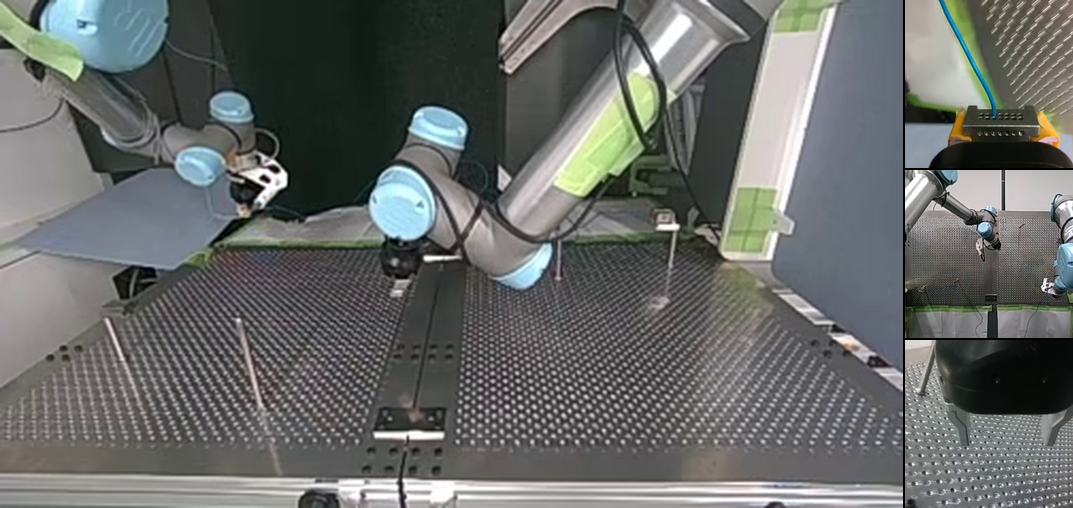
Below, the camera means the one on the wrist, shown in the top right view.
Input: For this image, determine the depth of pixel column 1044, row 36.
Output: It's 27.3 cm away.
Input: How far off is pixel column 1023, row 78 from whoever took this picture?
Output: 34.4 cm from the camera.
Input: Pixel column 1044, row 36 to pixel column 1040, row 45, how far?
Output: approx 1.6 cm
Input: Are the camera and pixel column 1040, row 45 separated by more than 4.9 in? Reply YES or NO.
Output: YES.
